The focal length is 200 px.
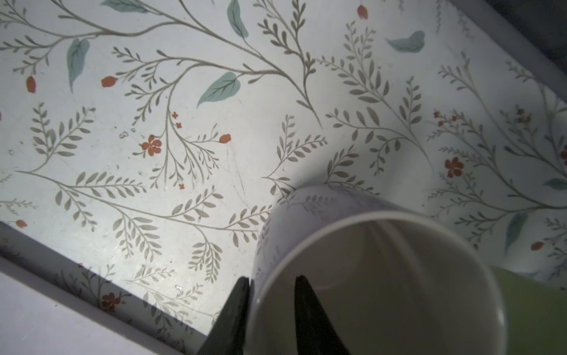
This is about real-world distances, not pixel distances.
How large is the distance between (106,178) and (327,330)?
0.527ft

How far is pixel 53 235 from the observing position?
14.2 cm

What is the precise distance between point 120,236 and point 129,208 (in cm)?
2.1

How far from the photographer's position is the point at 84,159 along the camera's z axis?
138mm

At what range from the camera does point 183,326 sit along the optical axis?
0.499ft

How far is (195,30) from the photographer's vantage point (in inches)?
5.23

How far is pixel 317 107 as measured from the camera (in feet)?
0.463

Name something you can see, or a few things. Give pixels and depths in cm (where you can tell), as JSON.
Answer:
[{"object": "counter", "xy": [154, 153], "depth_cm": 14.0}, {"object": "lavender mug", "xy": [377, 270]}]

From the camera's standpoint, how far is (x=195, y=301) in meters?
0.151

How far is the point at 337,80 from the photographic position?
0.140m

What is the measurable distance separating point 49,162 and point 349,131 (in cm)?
21.1

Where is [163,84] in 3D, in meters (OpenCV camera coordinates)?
(-0.075, -0.056, 0.135)

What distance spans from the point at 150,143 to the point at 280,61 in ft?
0.345

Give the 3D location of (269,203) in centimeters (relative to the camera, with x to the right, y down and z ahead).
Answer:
(-0.3, 2.1, 14.6)

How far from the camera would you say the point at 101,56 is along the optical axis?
132 mm
